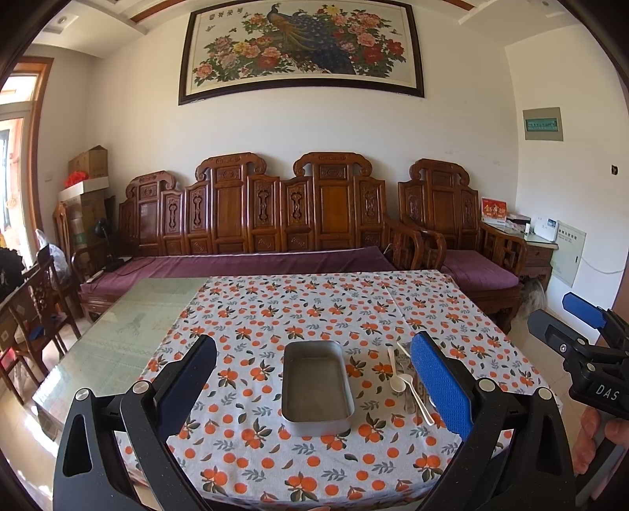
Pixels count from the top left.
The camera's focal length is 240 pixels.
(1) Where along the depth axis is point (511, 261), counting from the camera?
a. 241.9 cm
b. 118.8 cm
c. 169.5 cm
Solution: b
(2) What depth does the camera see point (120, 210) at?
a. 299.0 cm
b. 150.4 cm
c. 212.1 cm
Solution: b
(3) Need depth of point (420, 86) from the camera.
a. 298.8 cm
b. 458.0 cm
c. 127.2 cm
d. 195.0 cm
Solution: c
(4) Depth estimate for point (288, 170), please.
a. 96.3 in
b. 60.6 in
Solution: b
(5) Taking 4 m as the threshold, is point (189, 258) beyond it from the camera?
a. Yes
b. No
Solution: b
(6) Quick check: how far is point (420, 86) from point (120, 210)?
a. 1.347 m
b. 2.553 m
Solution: b
